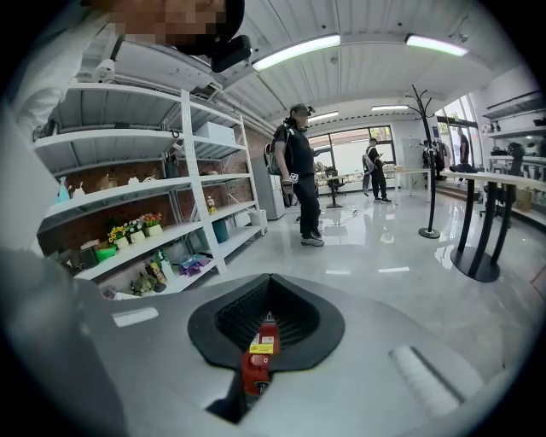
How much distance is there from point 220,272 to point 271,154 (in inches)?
51.28

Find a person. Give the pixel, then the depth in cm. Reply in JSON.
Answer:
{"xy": [300, 171], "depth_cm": 113.8}

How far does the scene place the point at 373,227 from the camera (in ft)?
4.861

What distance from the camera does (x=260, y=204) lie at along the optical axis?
8.917ft

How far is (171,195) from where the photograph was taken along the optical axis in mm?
1255

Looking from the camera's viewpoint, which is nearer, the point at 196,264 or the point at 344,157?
the point at 196,264

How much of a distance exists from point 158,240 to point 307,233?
137.4cm

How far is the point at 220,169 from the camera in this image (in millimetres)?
1988

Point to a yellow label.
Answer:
(260, 346)

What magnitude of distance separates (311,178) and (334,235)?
2.714ft

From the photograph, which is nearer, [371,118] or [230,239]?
[230,239]

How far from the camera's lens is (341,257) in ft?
3.606

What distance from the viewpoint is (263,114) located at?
2.994m

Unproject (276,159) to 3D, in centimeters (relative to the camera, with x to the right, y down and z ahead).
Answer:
(3.0, -51.6, 111.4)

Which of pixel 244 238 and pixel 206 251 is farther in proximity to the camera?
pixel 244 238

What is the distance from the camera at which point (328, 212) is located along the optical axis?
2514mm

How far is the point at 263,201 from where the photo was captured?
8.794ft

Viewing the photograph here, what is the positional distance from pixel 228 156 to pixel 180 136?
1.252 metres

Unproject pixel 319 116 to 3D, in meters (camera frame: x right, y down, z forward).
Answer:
(1.207, -2.616, 2.797)
